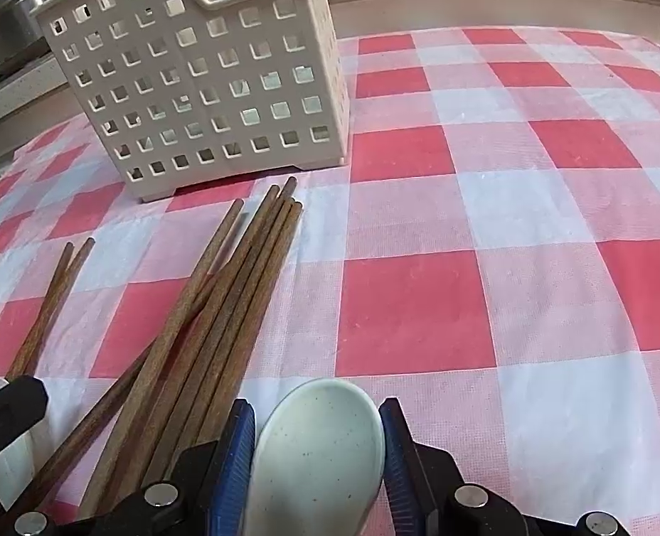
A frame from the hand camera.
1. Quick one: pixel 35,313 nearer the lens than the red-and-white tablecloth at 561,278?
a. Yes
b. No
b
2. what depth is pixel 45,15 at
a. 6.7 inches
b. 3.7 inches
a
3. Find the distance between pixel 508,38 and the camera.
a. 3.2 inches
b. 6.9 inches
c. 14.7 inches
c
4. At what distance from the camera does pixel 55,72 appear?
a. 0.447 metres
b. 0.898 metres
a
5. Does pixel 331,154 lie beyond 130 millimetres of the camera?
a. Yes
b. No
a
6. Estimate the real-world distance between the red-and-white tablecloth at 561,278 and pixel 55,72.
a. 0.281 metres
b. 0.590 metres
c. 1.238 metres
b
